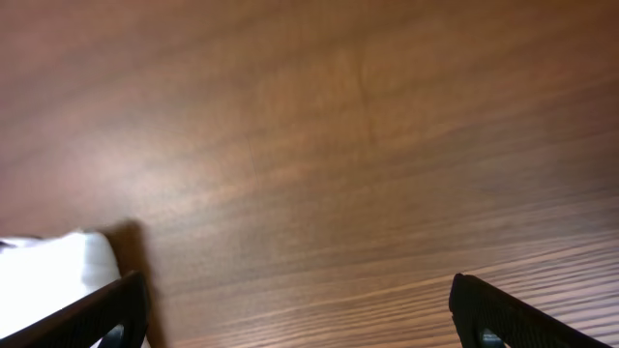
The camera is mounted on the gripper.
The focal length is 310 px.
**Question:** Does the white fabric at pixel (x=56, y=269) lie closer than 0.17 metres to the tips of the claw?
**Answer:** Nope.

